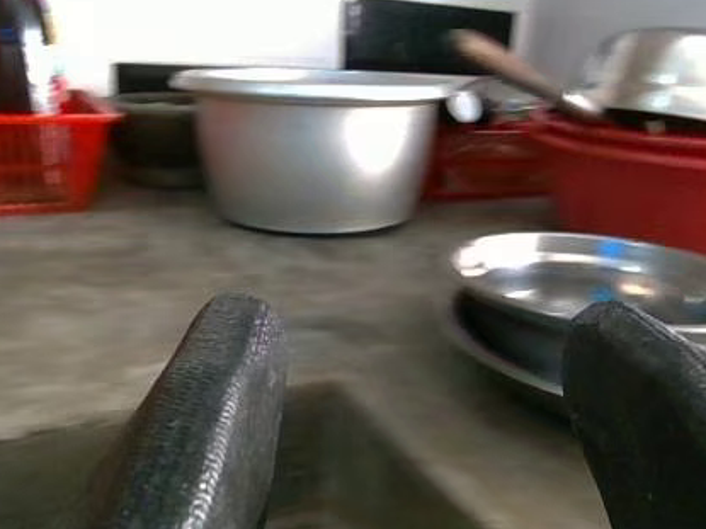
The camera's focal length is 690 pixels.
Estimate how far the point at x=655, y=507 lies from the point at x=436, y=11 in the physical scene. In inches, please. about 37.4 in
Estimate the distance that separates the point at x=318, y=424 and the point at x=164, y=295. In inches, please. about 5.8 in
Report the depth value at the point at x=164, y=295. In inches, please. about 17.1 in
For this image, determine the depth of the point at x=318, y=424. In inches, please. about 13.6 in
please estimate depth for the point at x=14, y=402
In inches, please. about 11.9 in
